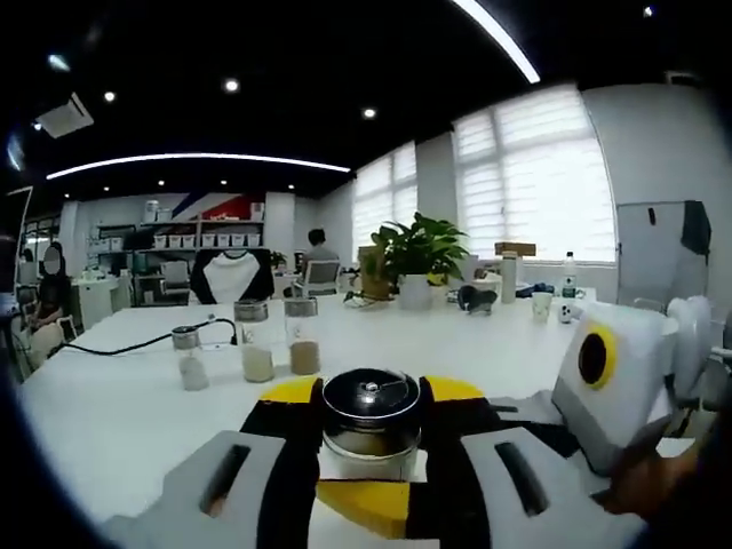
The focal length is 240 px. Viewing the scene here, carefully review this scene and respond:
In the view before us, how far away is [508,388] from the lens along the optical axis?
0.280 meters

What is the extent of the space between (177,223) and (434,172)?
4844 millimetres

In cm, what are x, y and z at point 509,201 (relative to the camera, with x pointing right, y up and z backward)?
(134.7, 70.2, -204.6)

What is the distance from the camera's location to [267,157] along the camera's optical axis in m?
3.125

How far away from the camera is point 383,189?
3687 millimetres

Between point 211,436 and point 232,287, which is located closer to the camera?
point 211,436

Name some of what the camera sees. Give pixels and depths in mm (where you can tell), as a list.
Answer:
- white counter (102, 412)
- seasoning bottle (370, 427): 82 mm

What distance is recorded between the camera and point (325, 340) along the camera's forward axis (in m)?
0.540

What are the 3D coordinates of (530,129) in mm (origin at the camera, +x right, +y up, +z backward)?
(1561, 1427, -1710)

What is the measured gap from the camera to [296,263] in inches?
130.72

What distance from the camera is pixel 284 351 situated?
1.477ft

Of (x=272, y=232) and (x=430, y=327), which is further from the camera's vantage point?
(x=272, y=232)

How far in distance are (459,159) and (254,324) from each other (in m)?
2.853

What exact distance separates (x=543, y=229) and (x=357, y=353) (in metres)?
2.129

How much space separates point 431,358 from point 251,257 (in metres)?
1.045

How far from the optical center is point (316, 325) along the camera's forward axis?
0.374 metres

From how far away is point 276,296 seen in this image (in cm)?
277.7

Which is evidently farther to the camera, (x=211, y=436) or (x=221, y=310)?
(x=221, y=310)
